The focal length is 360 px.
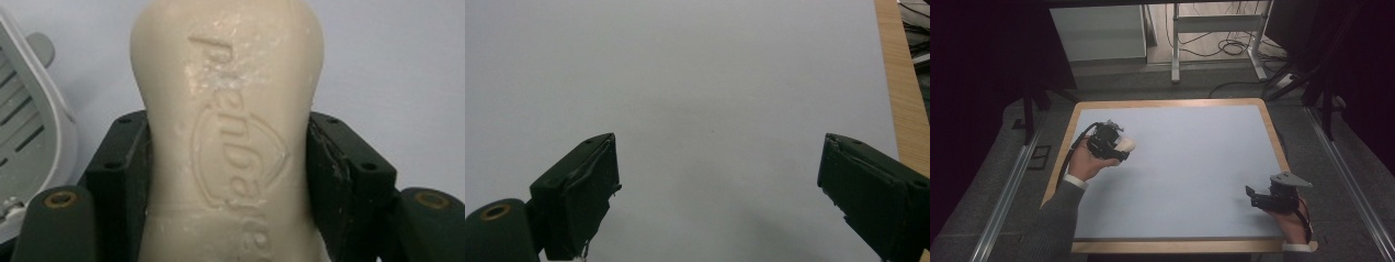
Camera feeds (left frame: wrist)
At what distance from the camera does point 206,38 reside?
8.2cm

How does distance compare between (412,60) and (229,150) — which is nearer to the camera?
(229,150)

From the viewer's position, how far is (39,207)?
0.066 metres

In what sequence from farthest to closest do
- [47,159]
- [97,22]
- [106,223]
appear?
[97,22] > [47,159] > [106,223]

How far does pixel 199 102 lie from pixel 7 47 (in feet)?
0.431

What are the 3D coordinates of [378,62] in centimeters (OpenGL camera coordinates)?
(8.9, 4.1, -23.1)

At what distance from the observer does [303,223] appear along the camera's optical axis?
86 mm

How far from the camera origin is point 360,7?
0.238 metres

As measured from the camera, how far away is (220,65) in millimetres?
82

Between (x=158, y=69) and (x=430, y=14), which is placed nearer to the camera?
(x=158, y=69)

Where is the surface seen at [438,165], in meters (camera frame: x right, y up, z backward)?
(0.119, -0.021, -0.218)

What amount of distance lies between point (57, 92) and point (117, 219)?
4.57 inches

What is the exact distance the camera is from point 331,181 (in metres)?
0.083

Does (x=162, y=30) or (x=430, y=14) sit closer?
(x=162, y=30)

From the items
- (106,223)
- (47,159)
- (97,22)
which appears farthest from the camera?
(97,22)

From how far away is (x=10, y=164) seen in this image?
0.171 metres

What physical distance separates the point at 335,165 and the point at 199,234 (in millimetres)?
33

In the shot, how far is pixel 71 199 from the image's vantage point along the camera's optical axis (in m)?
0.069

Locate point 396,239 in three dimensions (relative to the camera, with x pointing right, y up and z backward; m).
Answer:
(0.032, -0.021, -0.073)

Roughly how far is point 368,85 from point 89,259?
0.207 meters

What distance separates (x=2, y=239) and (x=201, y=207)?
0.578 feet

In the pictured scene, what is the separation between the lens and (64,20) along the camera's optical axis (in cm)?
22.6

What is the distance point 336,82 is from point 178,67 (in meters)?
0.164
